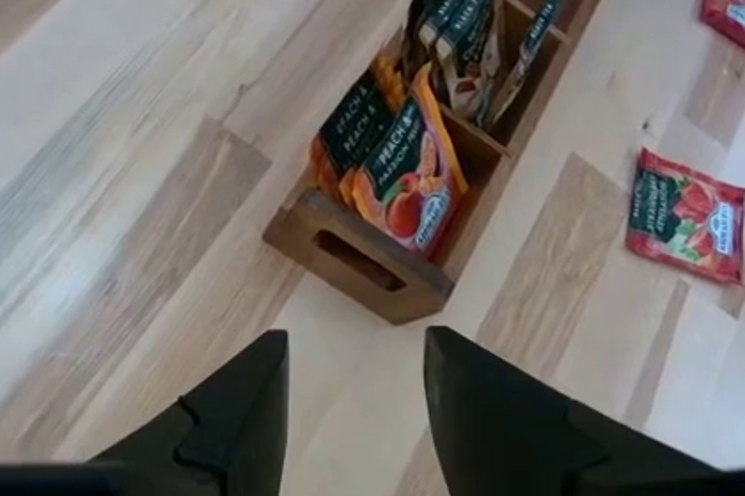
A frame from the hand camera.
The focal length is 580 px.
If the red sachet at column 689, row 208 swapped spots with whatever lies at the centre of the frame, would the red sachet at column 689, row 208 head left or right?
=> left
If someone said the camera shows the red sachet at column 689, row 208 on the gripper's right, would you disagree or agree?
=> agree
